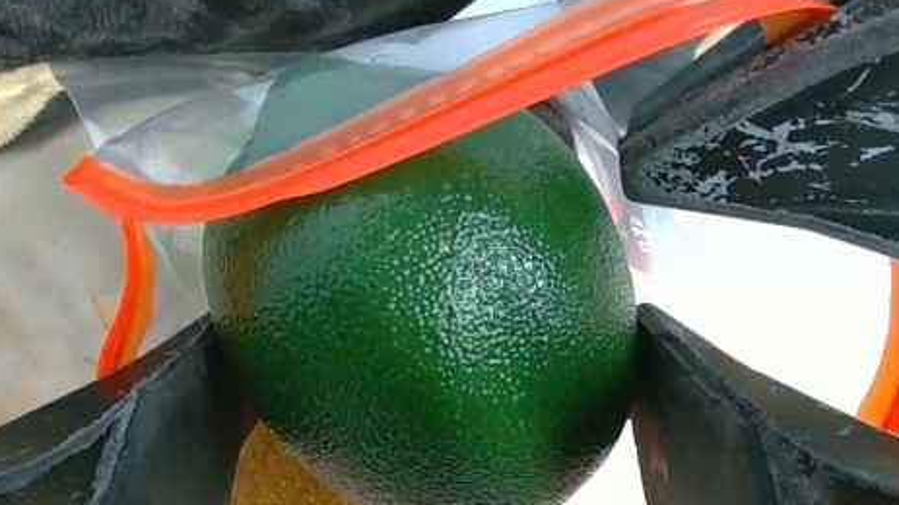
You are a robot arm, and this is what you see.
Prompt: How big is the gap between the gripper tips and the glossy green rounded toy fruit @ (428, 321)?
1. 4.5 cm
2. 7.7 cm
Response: 1. 4.5 cm

